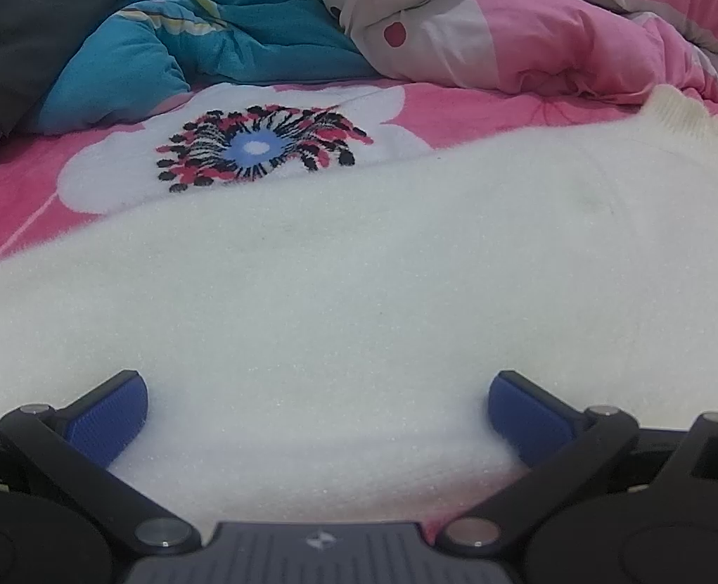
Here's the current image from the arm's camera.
what is distance of point (595,101) to the camera
Options: 378 mm | 67 mm | 120 mm | 213 mm
Answer: 378 mm
Which is nearer to the camera, would you say: point (392,421) or point (657,98)?
Options: point (657,98) | point (392,421)
Answer: point (392,421)
distance point (98,300) and point (595,101)
Options: 388 mm | 759 mm
Answer: 388 mm
Where along the depth axis is point (98,300), counting from the camera?
Options: 700 mm | 1530 mm | 320 mm | 146 mm
Answer: 146 mm
For point (88,489) and point (465,110), whose distance to the camera is larger?
Options: point (465,110) | point (88,489)
Answer: point (465,110)
Q: distance between point (392,421) and point (88,489)?
Options: 192 mm | 79 mm | 124 mm
Answer: 79 mm
depth from camera for point (555,102)
Options: 80 mm | 366 mm | 172 mm | 38 mm
Answer: 366 mm
